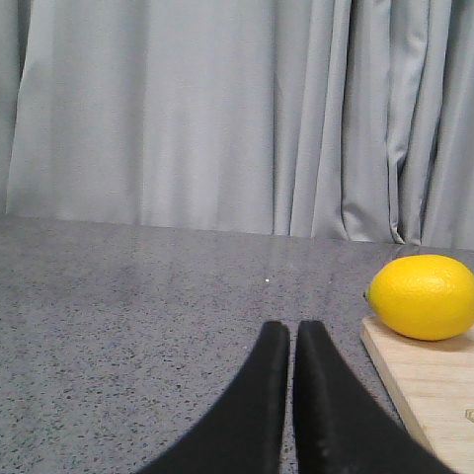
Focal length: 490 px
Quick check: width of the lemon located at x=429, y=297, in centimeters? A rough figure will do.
8 centimeters.

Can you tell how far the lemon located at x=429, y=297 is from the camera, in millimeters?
356 millimeters.

